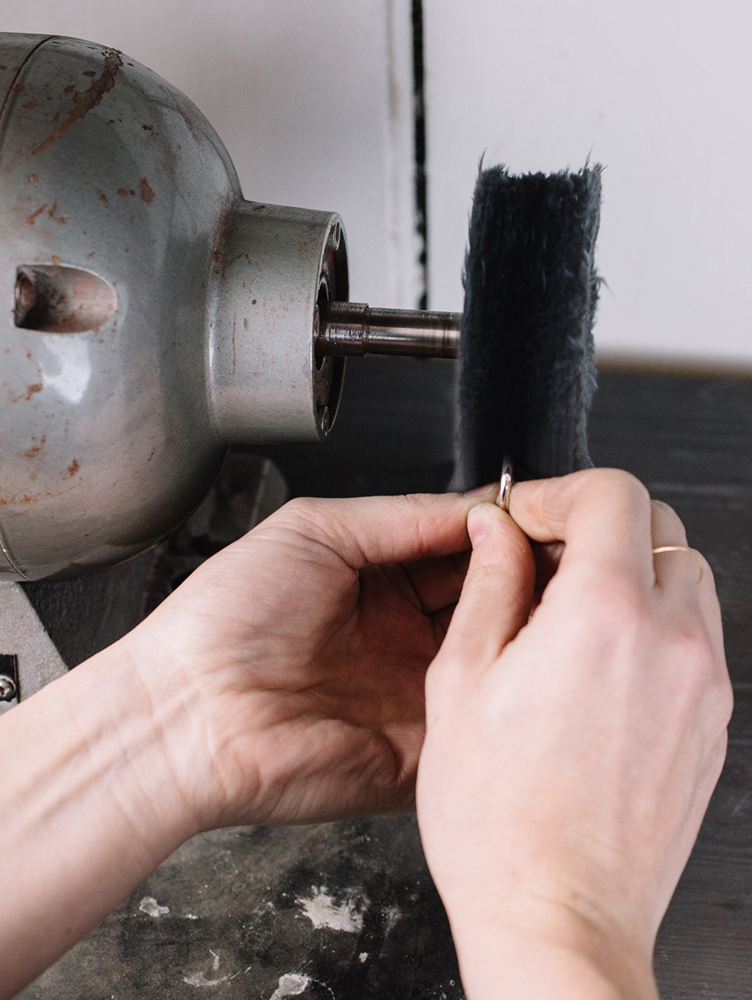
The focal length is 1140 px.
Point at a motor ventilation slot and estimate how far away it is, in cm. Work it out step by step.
Pixel: (61, 299)
Endpoints: (15, 294), (116, 305)
Size in the image = √((116 − 15)² + (305 − 294)²) = 102 px
Actual size ≈ 3.8 cm
Distance from the camera = focal length × actual size / size in the image = 1140 × 3.8 / 102 = 42.5 cm
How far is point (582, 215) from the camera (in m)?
0.466
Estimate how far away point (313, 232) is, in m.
0.479
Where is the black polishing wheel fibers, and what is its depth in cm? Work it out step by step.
Pixel: (527, 325)
Endpoints: (515, 475), (542, 175)
Size in the image = √((542 − 515)² + (475 − 175)²) = 301 px
Actual size ≈ 12.6 cm
Distance from the camera = focal length × actual size / size in the image = 1140 × 12.6 / 301 = 47.7 cm
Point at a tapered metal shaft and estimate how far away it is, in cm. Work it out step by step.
Pixel: (386, 331)
Endpoints: (319, 327), (459, 335)
Size in the image = √((459 − 319)² + (335 − 327)²) = 140 px
Actual size ≈ 6.1 cm
Distance from the camera = focal length × actual size / size in the image = 1140 × 6.1 / 140 = 49.7 cm
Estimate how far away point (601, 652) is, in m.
0.374
